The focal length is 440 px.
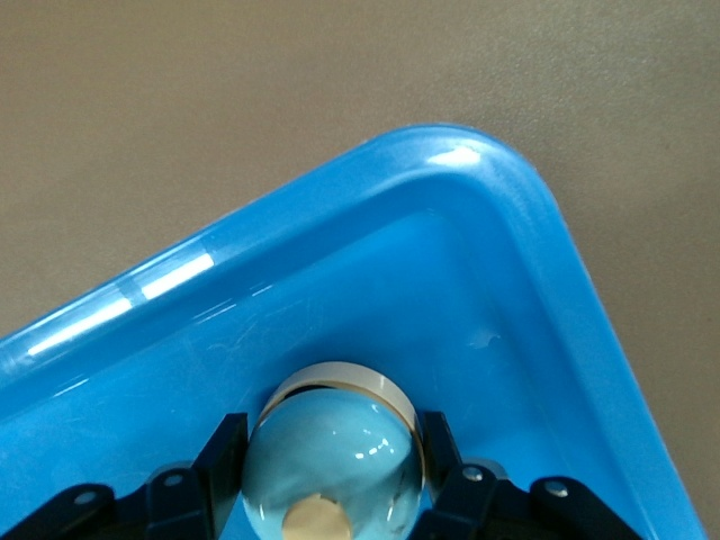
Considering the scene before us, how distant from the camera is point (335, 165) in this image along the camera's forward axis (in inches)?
4.66

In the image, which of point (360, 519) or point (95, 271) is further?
point (95, 271)

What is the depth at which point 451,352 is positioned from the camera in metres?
0.155

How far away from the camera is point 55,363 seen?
0.135 m

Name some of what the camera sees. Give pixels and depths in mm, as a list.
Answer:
- blue bell [334, 456]: 124 mm

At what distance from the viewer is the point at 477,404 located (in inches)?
6.17

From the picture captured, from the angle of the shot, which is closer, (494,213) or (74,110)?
(494,213)

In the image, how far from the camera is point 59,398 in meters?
0.169

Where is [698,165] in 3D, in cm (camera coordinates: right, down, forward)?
(11.1, -3.5, 14.3)

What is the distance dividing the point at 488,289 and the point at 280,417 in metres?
0.080

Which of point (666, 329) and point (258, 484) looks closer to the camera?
point (258, 484)

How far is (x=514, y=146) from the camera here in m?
0.146

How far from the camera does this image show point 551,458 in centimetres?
15.7

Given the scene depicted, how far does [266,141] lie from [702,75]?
0.145 metres

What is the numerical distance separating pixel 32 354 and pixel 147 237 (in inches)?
2.05

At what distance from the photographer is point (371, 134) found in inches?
5.85

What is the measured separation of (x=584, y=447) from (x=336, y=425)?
0.082m

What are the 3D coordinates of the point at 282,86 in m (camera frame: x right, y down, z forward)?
(-0.027, -0.064, 0.149)
